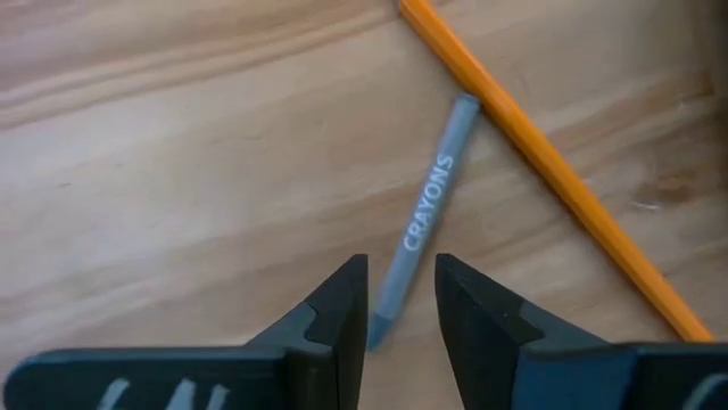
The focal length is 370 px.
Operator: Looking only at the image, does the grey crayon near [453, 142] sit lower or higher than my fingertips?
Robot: higher
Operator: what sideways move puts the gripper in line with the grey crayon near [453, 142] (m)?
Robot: 0.015 m to the right
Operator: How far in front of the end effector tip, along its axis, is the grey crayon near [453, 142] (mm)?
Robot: 22 mm
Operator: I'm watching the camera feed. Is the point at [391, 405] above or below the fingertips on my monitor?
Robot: below
